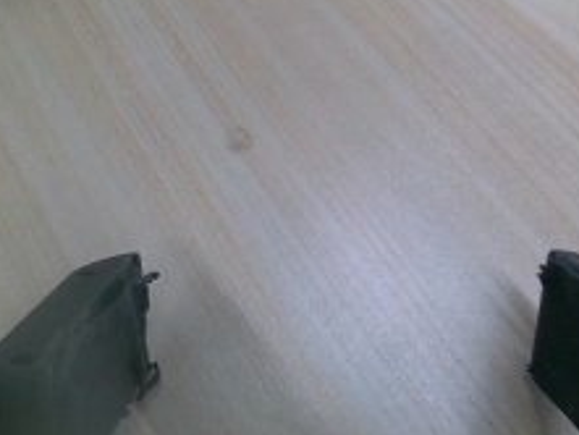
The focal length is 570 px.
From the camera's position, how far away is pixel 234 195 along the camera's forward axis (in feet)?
0.391

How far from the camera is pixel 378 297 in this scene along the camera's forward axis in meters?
0.109

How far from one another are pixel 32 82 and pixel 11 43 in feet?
0.045

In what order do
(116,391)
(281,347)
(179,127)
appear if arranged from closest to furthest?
(116,391) < (281,347) < (179,127)

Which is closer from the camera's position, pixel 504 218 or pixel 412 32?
pixel 504 218

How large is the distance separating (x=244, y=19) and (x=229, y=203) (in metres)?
0.048

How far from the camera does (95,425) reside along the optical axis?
0.071m

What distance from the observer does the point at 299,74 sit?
0.131 meters

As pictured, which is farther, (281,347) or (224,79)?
(224,79)

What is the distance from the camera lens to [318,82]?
130 millimetres

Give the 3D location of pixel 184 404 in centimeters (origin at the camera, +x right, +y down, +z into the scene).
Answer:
(-1.9, 3.4, 10.1)

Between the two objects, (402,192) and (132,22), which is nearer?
(402,192)

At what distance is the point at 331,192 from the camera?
0.119 meters

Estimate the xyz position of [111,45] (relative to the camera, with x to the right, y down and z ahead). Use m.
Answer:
(-0.042, -0.040, 0.137)

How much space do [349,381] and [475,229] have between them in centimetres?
4.0

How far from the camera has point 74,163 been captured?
0.405 ft

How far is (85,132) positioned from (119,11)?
0.113 feet

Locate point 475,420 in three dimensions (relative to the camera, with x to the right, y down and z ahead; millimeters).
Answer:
(33, 36, 99)

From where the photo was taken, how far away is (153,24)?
13.9 centimetres

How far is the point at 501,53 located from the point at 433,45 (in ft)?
0.051

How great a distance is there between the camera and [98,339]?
0.238 ft

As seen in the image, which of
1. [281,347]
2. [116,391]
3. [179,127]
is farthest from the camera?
[179,127]

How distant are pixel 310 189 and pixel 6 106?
72mm
